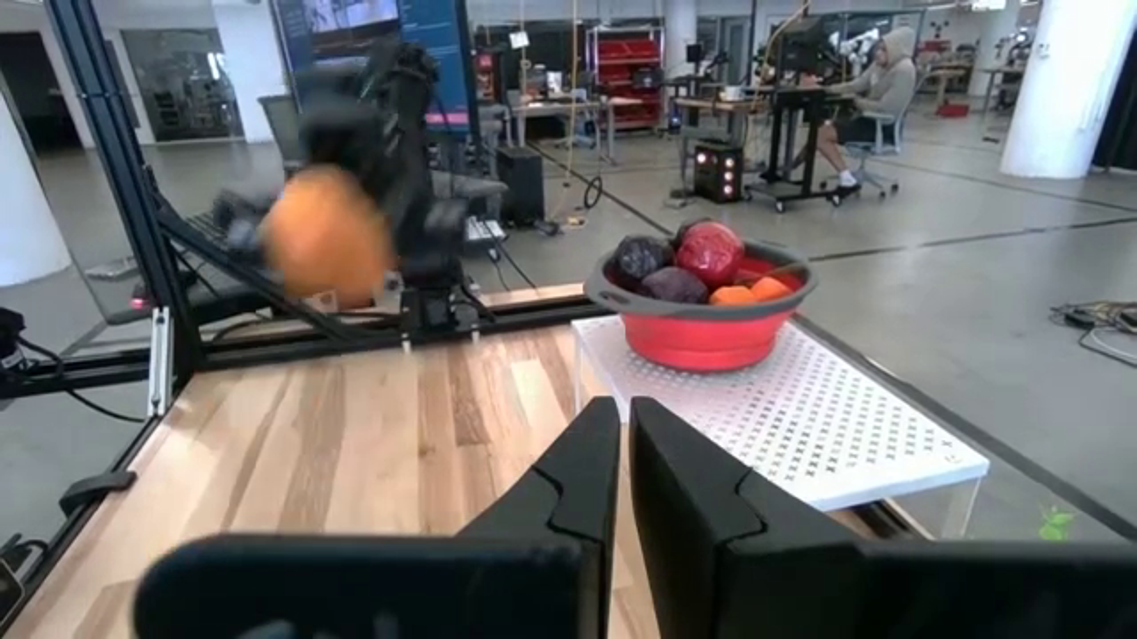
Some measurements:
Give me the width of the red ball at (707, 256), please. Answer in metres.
0.056 metres
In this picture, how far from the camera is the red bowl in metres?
0.476 metres
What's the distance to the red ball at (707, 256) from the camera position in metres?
0.513 metres
